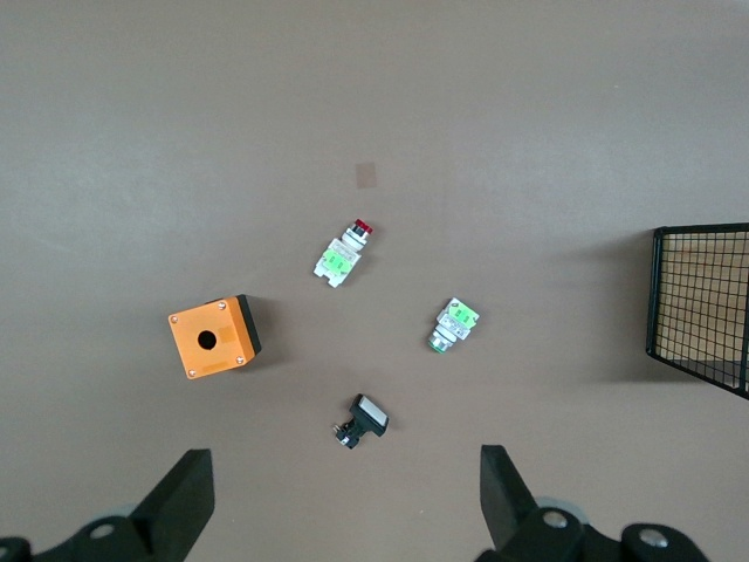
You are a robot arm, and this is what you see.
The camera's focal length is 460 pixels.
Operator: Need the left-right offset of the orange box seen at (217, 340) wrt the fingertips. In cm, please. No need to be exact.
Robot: 17cm left.
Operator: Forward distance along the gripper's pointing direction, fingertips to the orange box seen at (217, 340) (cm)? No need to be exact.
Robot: 33cm.
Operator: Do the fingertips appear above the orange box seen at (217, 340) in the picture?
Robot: No.
